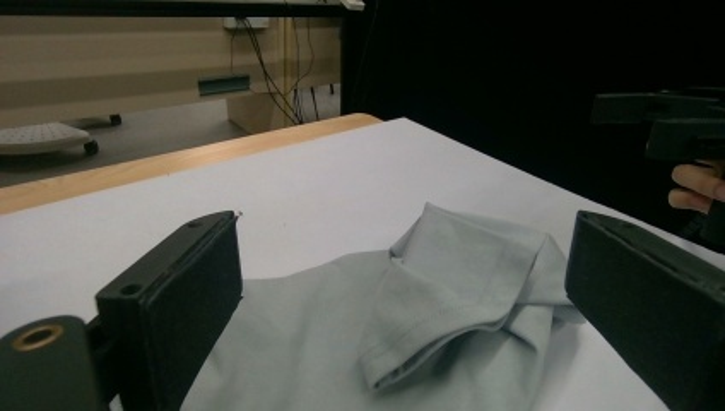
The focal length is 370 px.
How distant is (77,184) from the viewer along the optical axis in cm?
42.0

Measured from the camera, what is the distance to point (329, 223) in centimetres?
37.3

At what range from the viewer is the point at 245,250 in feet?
1.073

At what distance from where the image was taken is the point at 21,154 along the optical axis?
149.7 cm

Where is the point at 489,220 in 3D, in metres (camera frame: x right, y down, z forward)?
(0.091, 0.010, 0.266)

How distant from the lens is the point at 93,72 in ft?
3.755

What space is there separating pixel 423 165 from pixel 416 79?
0.657 m

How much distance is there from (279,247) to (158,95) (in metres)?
1.237

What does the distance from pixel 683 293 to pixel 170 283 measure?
88 mm

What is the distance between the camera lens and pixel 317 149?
1.671 ft

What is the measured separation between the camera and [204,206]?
376 millimetres

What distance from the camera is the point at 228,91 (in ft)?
4.765

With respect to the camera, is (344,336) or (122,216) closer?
(344,336)

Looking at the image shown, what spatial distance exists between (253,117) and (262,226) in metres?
1.588

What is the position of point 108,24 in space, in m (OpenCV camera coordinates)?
(-0.773, -0.550, 1.119)

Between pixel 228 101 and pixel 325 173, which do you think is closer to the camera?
pixel 325 173

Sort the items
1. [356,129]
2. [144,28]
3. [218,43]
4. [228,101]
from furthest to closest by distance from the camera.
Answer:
[228,101]
[218,43]
[144,28]
[356,129]
